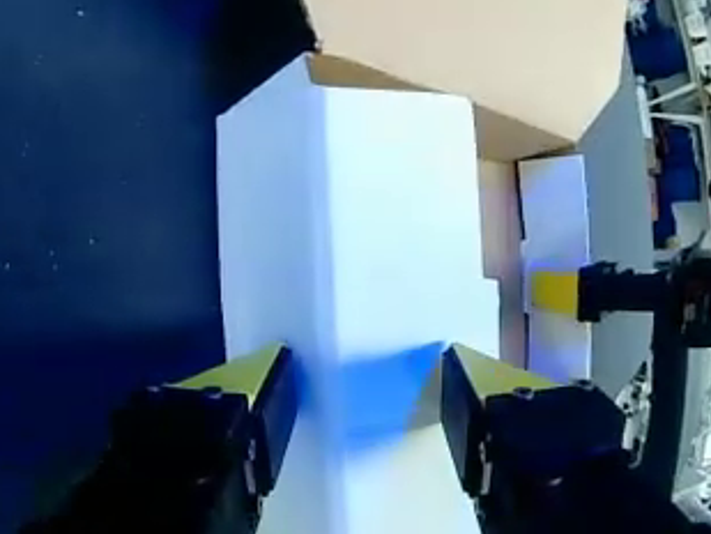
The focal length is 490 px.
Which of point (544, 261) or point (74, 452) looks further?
point (544, 261)

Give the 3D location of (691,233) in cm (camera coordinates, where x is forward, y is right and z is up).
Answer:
(346.9, 287.9, 15.0)

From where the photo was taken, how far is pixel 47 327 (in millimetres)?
100

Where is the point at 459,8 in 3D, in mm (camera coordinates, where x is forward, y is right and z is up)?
(133, 32, 79)

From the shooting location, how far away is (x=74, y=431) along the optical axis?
104 mm

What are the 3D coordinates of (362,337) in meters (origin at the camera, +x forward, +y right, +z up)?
(0.109, 0.001, -0.016)

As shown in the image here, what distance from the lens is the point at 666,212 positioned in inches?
141.43

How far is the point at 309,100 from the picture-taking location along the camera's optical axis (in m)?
0.104

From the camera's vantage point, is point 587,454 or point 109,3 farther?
point 109,3

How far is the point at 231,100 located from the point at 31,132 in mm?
61

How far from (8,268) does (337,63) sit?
94 mm

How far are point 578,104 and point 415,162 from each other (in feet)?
0.482

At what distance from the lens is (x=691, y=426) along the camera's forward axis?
123.1 cm

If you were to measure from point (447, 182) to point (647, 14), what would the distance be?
4800mm

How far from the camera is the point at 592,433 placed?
7.5cm

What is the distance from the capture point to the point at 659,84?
11.572 feet

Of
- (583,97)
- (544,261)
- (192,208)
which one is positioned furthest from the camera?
(544,261)

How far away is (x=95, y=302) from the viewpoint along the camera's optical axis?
0.109 metres

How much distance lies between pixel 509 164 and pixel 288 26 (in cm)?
15.1

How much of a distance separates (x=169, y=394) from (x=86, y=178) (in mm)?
58

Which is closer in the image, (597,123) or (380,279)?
(380,279)

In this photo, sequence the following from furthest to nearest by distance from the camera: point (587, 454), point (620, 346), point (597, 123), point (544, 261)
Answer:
1. point (620, 346)
2. point (597, 123)
3. point (544, 261)
4. point (587, 454)

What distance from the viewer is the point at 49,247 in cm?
10.0
